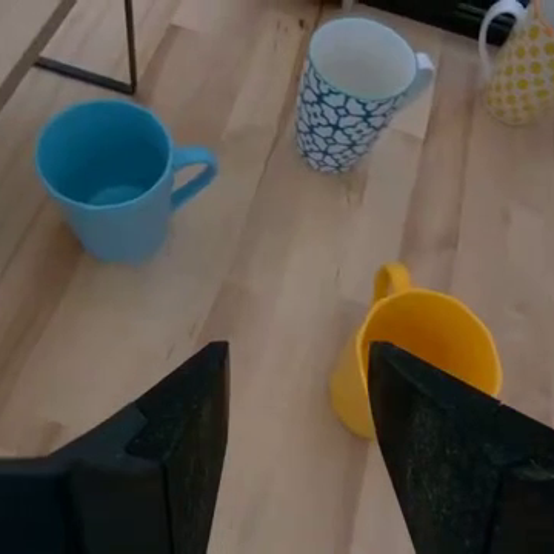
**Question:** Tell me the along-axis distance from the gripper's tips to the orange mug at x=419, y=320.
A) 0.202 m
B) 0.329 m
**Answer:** A) 0.202 m

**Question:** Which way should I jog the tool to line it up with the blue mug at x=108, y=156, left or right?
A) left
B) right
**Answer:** A) left

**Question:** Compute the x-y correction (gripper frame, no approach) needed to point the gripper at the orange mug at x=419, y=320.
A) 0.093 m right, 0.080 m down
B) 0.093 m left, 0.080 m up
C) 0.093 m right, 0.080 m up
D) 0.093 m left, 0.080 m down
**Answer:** A) 0.093 m right, 0.080 m down

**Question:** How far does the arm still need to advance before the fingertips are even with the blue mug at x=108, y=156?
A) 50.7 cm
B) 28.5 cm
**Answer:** B) 28.5 cm

